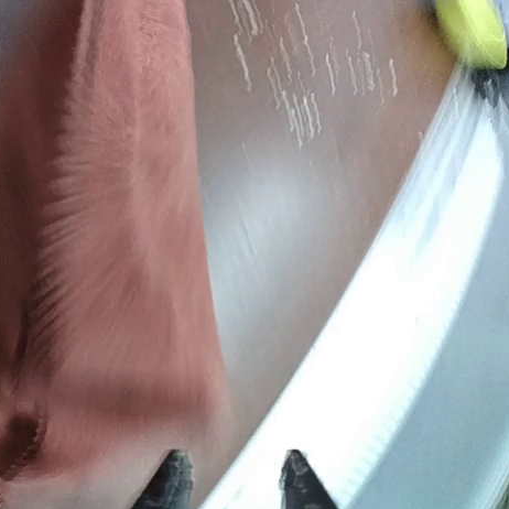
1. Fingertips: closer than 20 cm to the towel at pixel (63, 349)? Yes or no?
yes
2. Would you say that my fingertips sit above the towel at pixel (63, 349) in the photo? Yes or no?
no
